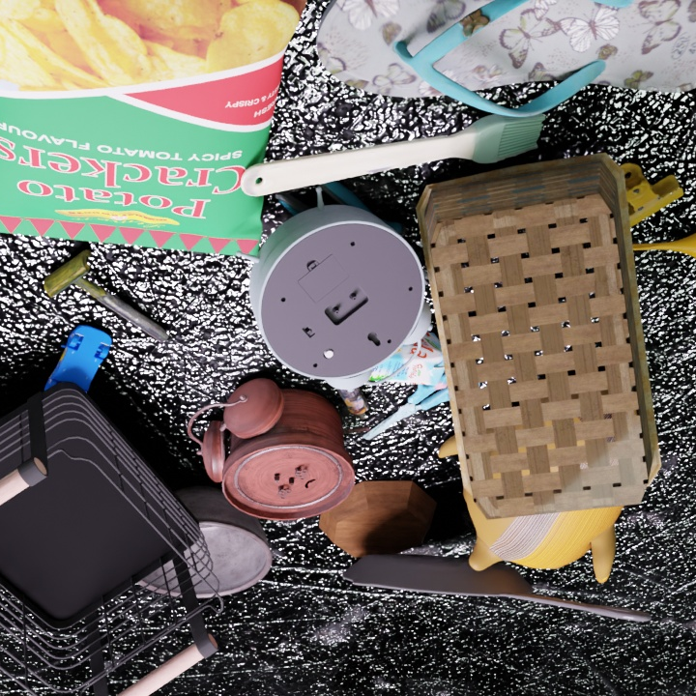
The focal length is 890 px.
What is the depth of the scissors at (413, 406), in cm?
82.8
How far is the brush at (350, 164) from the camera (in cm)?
58.1
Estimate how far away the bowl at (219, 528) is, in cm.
89.9
